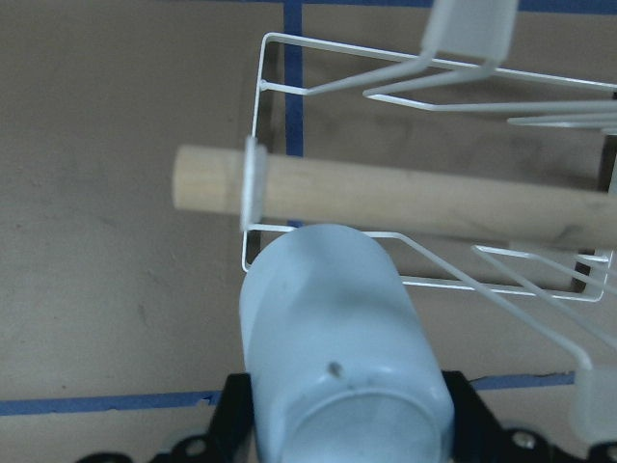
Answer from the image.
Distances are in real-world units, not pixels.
[request] What is the distance between the spot at 446,58 and the spot at 445,351, measured point to point?
[reply] About 7.2 inches
[request] Ranking the spot at 222,141 and the spot at 445,351 by distance from the camera, which comes out farther?
[reply] The spot at 445,351
[request] Tell me if the spot at 327,67 is nearer to the camera than 6 inches.
[reply] No
[request] How far does the camera sit from the spot at 446,58?
[reply] About 10.2 inches
[request] I need to know which is nearer the camera, the spot at 387,402 or the spot at 32,307.
[reply] The spot at 387,402
